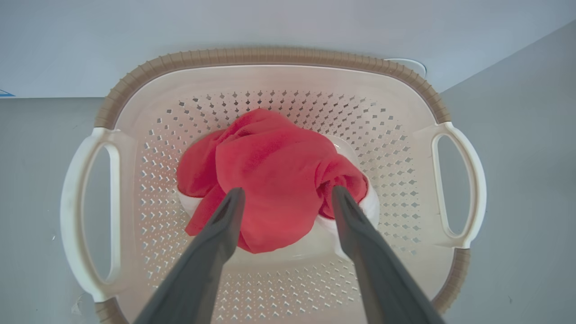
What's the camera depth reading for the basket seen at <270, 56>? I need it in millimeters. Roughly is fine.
Roughly 181mm.

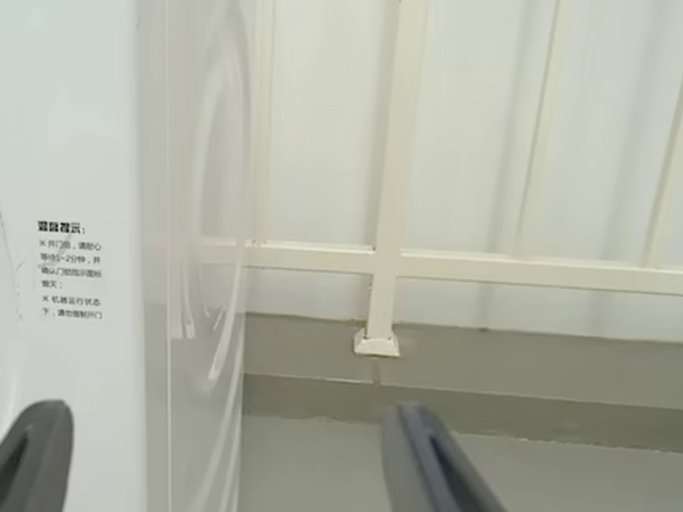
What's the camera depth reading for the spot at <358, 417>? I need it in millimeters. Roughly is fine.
Roughly 1108mm.

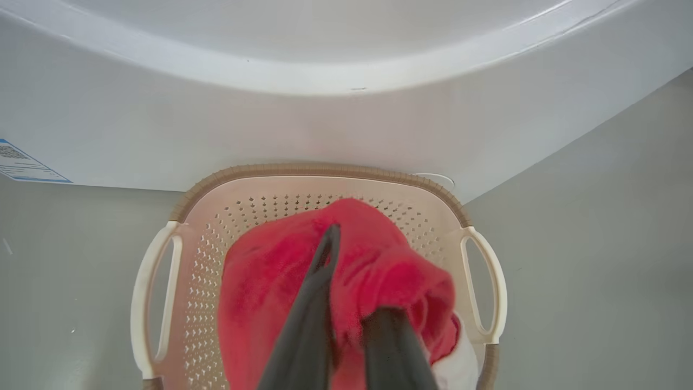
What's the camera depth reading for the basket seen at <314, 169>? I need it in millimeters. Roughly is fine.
Roughly 268mm.

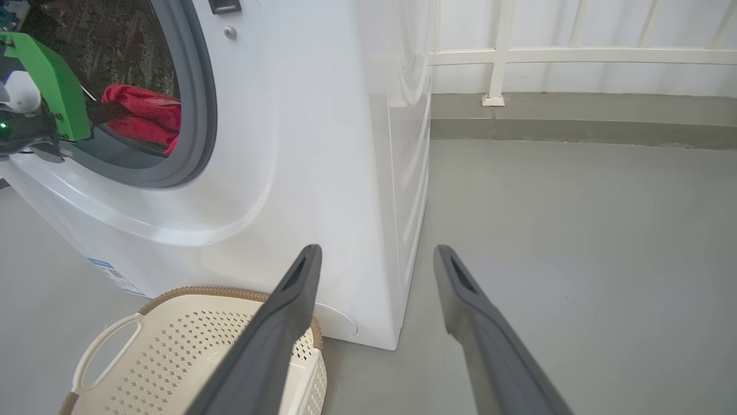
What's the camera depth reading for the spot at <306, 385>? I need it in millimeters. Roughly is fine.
Roughly 270mm.

